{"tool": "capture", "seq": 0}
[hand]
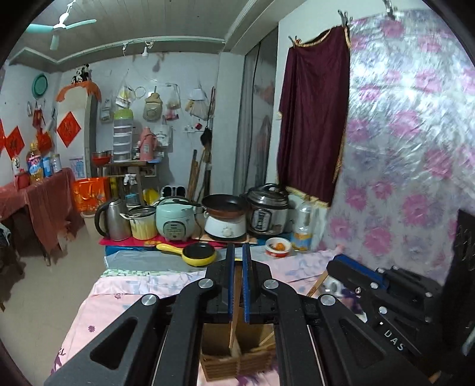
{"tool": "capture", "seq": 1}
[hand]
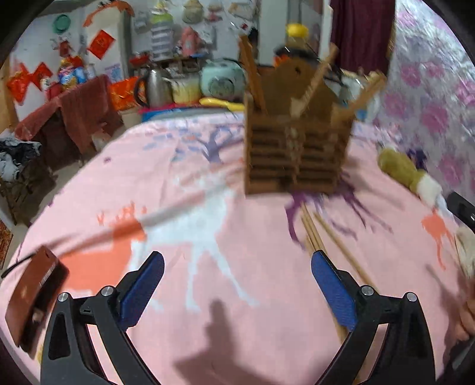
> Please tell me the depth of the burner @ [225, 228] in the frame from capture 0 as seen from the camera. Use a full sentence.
The burner @ [225, 228] in the frame from capture 0 is at a depth of 91.0 centimetres.
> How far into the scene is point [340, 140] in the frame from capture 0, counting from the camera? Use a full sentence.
Seen from the camera, point [340, 140] in the frame from capture 0 lies at a depth of 64.8 centimetres.
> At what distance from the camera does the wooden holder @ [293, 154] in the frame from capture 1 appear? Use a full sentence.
The range from the camera to the wooden holder @ [293, 154] in the frame from capture 1 is 22.3 centimetres.
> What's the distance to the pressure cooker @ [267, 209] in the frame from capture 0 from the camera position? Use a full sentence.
Along the camera's viewing axis, the pressure cooker @ [267, 209] in the frame from capture 0 is 95.8 centimetres out.
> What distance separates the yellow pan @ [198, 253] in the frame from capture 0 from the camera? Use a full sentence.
The yellow pan @ [198, 253] in the frame from capture 0 appears at a camera distance of 76.2 centimetres.
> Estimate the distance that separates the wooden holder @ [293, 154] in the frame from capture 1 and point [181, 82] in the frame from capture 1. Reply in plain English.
Straight-line distance, the wooden holder @ [293, 154] in the frame from capture 1 to point [181, 82] in the frame from capture 1: 81.4 centimetres.
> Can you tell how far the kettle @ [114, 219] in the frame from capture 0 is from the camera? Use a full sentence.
The distance from the camera to the kettle @ [114, 219] in the frame from capture 0 is 80.6 centimetres.
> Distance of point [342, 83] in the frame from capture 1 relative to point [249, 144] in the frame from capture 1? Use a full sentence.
Going straight from point [249, 144] in the frame from capture 1 to point [342, 83] in the frame from capture 1 covers 90.9 centimetres.
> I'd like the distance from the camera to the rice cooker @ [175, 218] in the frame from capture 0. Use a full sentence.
Relative to the camera, the rice cooker @ [175, 218] in the frame from capture 0 sits at a depth of 85.2 centimetres.
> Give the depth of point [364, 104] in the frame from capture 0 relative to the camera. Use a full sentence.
The z-distance from the camera to point [364, 104] in the frame from capture 0 is 49.7 centimetres.
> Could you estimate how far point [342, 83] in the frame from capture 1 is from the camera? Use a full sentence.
Point [342, 83] in the frame from capture 1 is at a depth of 69.5 centimetres.
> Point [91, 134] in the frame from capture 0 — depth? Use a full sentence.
The scene depth at point [91, 134] in the frame from capture 0 is 163.5 centimetres.
